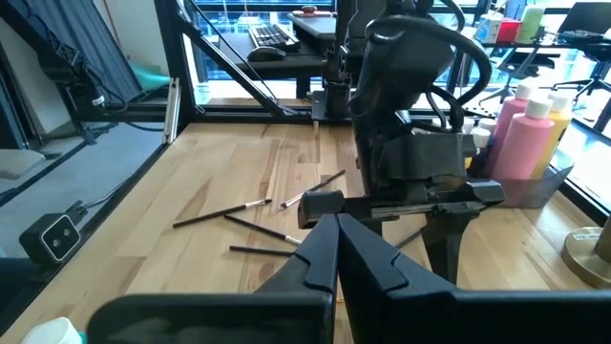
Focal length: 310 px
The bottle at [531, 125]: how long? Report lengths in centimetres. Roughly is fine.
That's around 12 centimetres.
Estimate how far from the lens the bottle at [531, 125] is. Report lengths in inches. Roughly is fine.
That's 17 inches.
